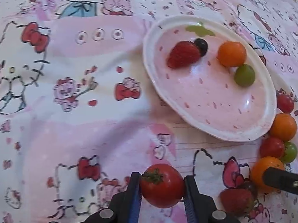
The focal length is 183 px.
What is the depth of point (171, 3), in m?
0.243
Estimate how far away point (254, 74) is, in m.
0.232
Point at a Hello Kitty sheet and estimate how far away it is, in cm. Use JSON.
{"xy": [41, 121], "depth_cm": 13.7}
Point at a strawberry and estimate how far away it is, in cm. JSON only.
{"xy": [183, 55], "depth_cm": 20.4}
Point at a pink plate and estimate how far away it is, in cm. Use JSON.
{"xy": [152, 68], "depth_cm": 18.4}
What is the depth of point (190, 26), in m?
0.236
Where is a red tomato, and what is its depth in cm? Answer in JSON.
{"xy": [161, 185], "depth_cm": 10.0}
